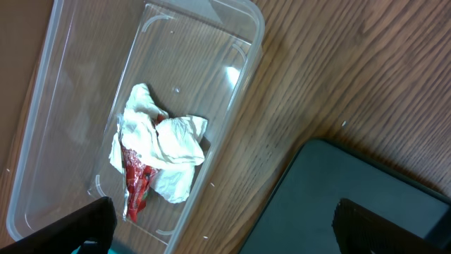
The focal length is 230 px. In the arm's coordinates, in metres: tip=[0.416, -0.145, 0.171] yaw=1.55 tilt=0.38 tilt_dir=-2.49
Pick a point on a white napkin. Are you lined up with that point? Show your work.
White napkin: at (170, 152)
Spot straight below the gripper: (261, 136)
Offset right in the image ≈ -0.100 m
Offset up in the image ≈ -0.016 m
Image right, in the arm's axes = (cos(yaw), sin(yaw)) = (cos(1.55), sin(1.55)) = (0.021, 1.000)
Image up, in the arm's axes = (-sin(yaw), cos(yaw)) = (-1.000, 0.021)
Move = offset right × image right + offset up × image up = -0.100 × (0.021, 1.000) + (-0.016) × (-1.000, 0.021) = (0.014, -0.100) m
New position = tip + move = (0.416, -0.145) + (0.014, -0.100) = (0.430, -0.245) m
Length of the move = √(0.014² + (-0.100)²) = 0.101 m
Lined up (within 0.02 m)? 0.101 ≥ 0.02, so no
